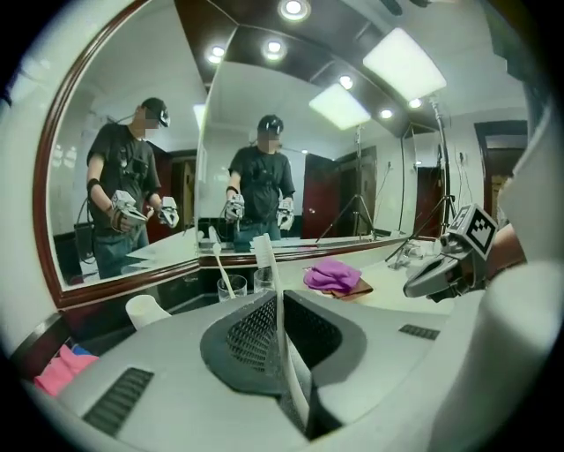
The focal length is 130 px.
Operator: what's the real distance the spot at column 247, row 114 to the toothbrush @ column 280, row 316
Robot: About 1878 mm, straight-line.
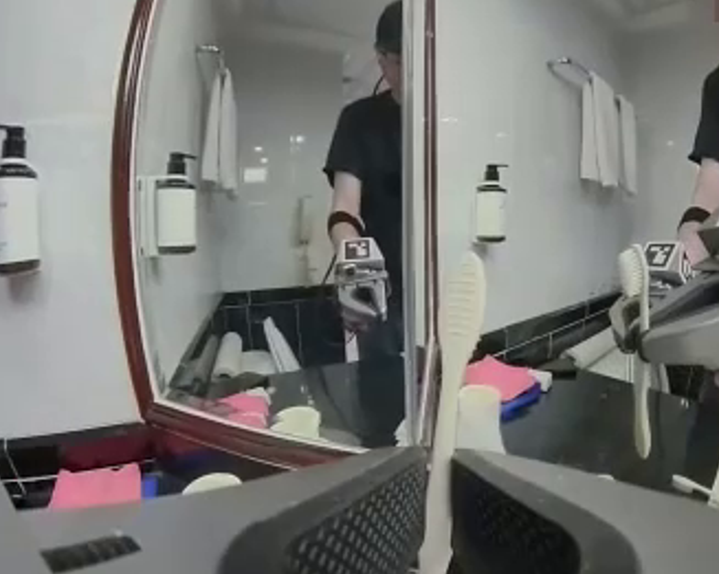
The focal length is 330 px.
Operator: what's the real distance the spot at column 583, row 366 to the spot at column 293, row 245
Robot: About 1328 mm, straight-line.
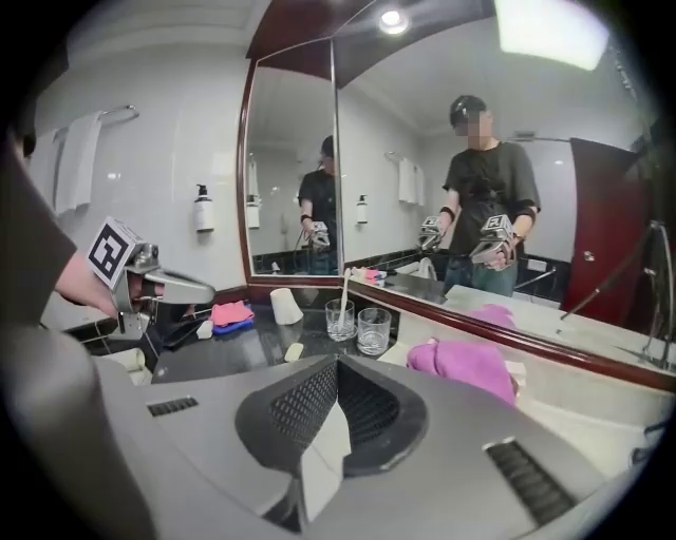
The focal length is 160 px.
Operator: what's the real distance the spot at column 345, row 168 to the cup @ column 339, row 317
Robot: About 825 mm, straight-line.
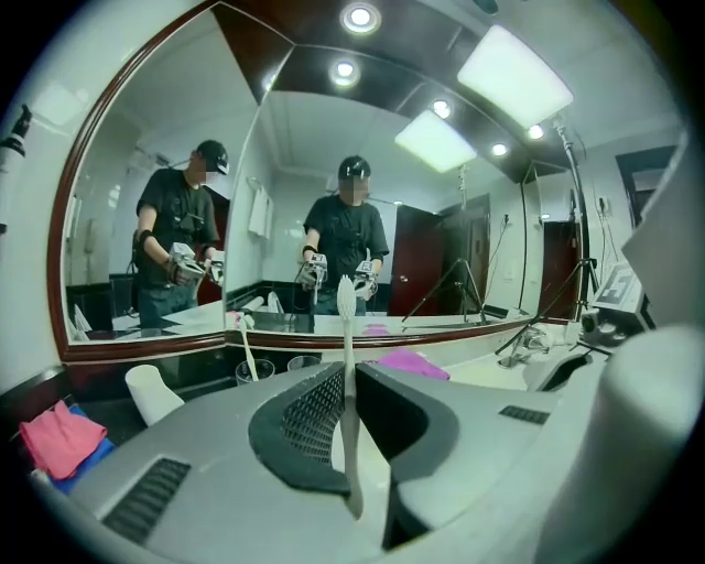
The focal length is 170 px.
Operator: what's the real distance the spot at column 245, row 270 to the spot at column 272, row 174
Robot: About 1070 mm, straight-line.
